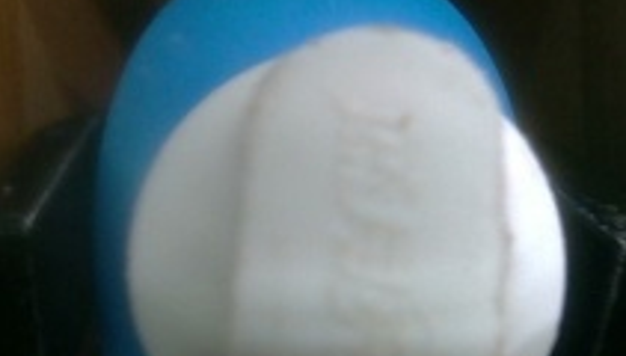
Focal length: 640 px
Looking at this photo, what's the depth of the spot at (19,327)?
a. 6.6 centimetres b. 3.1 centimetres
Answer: a
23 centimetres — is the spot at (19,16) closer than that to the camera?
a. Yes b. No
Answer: a
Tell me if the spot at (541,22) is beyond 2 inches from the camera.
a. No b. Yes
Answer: b
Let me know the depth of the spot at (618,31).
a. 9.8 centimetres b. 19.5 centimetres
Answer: a
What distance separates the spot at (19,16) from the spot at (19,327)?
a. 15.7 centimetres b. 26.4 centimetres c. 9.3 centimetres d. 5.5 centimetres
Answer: d
